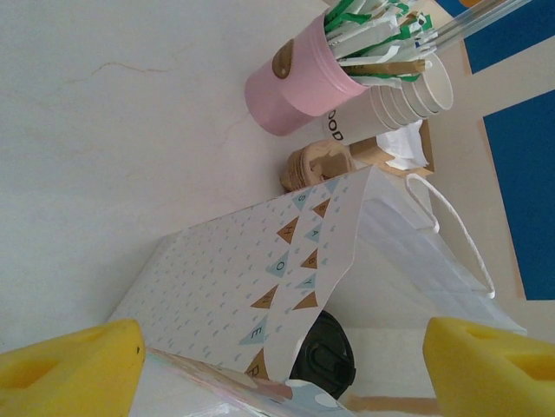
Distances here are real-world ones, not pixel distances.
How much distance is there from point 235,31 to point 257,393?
0.50 m

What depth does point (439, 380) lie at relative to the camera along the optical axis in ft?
0.28

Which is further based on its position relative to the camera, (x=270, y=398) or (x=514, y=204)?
(x=514, y=204)

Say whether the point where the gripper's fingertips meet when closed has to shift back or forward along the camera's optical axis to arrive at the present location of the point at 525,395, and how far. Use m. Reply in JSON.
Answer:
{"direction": "back", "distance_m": 0.037}

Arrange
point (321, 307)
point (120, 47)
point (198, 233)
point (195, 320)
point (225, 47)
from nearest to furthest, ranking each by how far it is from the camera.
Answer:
point (321, 307) < point (195, 320) < point (198, 233) < point (120, 47) < point (225, 47)

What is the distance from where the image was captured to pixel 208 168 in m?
0.42

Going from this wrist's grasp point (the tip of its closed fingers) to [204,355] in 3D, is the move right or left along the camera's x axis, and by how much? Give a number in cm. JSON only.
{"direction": "left", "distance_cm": 3.5}

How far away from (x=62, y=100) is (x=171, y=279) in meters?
0.22

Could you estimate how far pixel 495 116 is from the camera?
2.513 ft

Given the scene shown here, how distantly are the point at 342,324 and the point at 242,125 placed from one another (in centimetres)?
28.9

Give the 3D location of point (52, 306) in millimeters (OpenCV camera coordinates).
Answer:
(-194, 84, 291)

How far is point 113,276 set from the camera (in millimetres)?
327

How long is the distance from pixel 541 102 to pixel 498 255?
333 millimetres

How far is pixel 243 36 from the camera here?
0.52m

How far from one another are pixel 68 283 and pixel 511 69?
914 millimetres

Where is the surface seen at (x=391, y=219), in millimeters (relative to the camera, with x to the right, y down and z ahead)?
(66, 7, 196)

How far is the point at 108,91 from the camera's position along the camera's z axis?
1.196 feet

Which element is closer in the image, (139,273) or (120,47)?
(139,273)

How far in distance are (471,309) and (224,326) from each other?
192mm

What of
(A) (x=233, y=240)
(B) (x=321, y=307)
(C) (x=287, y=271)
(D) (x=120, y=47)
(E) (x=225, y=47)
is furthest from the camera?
(E) (x=225, y=47)

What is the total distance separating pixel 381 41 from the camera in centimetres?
34.2

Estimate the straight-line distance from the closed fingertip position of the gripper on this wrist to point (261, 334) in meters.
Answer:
0.05

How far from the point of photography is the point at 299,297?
140 millimetres

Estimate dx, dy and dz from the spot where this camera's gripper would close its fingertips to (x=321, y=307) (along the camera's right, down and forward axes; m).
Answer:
(0.015, 0.002, 0.033)

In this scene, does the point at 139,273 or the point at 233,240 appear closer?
the point at 233,240

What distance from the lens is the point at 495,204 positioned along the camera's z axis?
2.476ft

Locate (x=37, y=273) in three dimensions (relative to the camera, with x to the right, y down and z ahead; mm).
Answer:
(-206, 56, 289)
